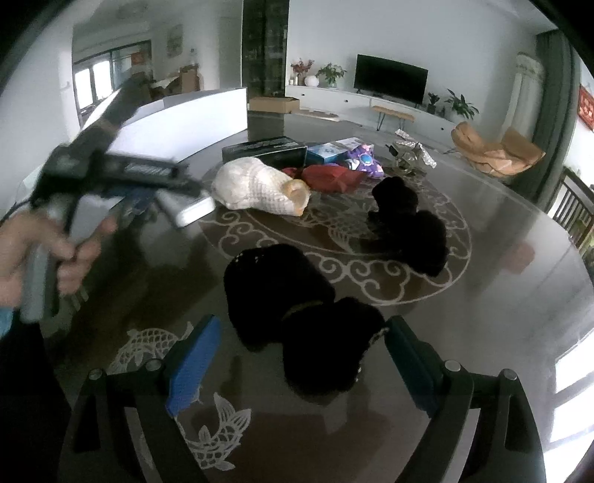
Input: What's the depth of the point at (291, 238) in this frame?
Output: 0.194 meters
Input: In this photo, does the point at (215, 206) lie less than 0.35 meters from the point the shot was taken from?
Output: Yes
Input: Find the real distance, not the image one, between the dark furry slipper located at (327, 346) and the point at (291, 238).
Output: 0.114 meters
Input: Say the depth of the dark furry slipper located at (327, 346).
Output: 0.096 meters
Input: At what distance from the camera does the point at (133, 291) appear?
Output: 0.145 meters
Input: Is the point at (242, 64) nearer to the camera than the point at (386, 436), or the other way round?
Output: The point at (386, 436)
